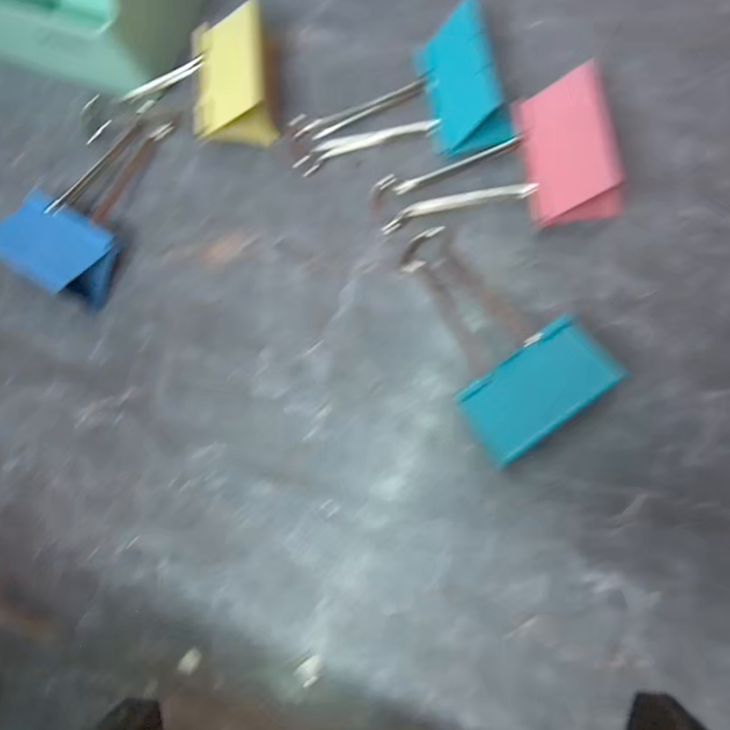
How big is the yellow clip @ (235, 116) along its longest side? [m] Format: JSON
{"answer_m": 0.054}
whats closer to the camera the yellow clip @ (235, 116) or the blue binder clip @ (522, 398)
Format: JSON
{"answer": "blue binder clip"}
